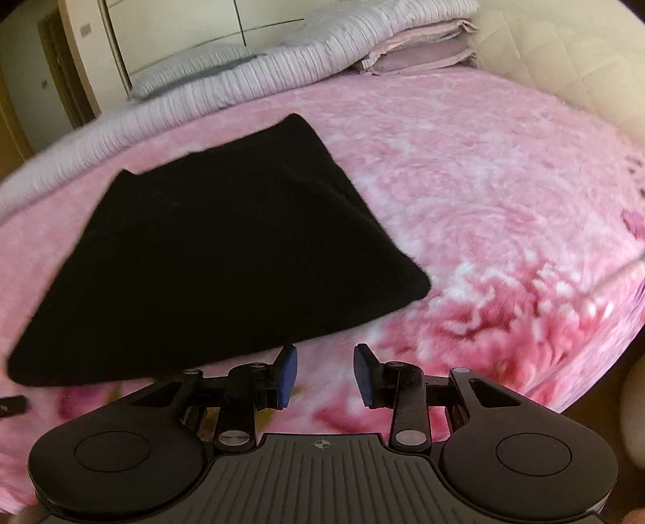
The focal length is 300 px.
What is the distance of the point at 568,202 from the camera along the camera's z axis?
0.823 feet

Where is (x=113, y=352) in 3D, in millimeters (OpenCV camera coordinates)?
(-171, 60, 195)

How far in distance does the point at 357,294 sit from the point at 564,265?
0.190m

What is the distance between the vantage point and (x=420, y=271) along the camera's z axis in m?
0.210

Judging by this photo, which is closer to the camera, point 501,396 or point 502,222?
point 501,396

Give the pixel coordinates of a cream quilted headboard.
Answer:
(564,60)

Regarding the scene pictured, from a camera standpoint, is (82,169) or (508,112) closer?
(508,112)

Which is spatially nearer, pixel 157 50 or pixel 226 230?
pixel 226 230

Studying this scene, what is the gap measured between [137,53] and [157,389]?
7.894 feet

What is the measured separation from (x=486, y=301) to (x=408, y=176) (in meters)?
0.189

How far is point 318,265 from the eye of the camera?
0.227m

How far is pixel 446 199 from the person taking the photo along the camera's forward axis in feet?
0.930

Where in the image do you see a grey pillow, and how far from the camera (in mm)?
(193,68), 676 mm

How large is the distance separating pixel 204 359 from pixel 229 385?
0.394ft

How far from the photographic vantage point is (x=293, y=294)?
212 mm

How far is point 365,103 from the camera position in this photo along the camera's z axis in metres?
0.562

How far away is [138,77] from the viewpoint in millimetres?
1472

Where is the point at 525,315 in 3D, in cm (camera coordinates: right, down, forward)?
(14.6, 2.6, 18.0)

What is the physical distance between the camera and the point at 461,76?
26.74 inches
